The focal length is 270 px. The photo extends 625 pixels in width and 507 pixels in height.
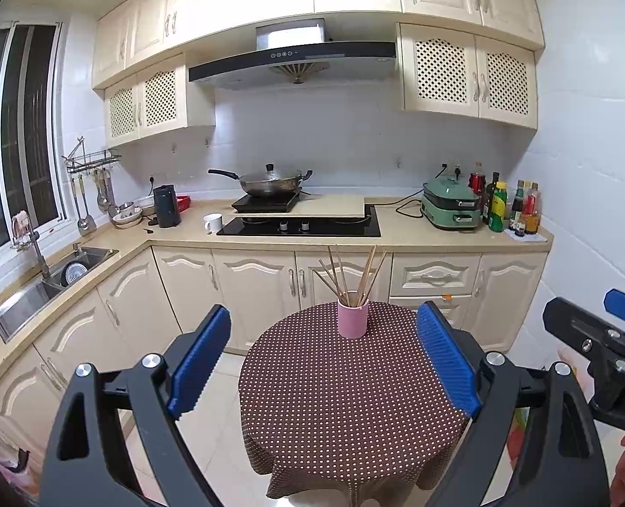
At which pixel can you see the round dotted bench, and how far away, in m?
(347, 399), 0.515 m

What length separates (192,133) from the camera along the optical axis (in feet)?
4.84

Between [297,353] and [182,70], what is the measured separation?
4.615 ft

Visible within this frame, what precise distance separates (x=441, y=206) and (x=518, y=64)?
87.7 cm

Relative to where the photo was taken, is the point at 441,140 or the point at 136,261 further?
the point at 441,140

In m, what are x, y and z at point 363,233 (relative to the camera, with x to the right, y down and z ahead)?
(0.216, -0.086, 1.119)

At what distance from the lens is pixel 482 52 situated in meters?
0.76

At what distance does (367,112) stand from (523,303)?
1.33 meters

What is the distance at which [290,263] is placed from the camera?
1118 millimetres

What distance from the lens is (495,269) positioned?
98.1 cm

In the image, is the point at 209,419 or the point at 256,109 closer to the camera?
the point at 209,419

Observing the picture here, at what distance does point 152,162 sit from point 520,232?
2312 millimetres

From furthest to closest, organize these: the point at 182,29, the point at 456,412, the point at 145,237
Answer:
the point at 145,237 → the point at 182,29 → the point at 456,412

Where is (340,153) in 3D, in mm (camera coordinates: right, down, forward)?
(157, -559, 1412)

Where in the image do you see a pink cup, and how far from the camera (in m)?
(353, 319), 0.660 m

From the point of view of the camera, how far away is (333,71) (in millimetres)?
1164

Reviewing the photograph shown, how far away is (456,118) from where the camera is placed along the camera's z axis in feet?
3.91

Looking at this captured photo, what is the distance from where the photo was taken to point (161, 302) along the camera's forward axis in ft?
4.24

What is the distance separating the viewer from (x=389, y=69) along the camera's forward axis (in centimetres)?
93.9
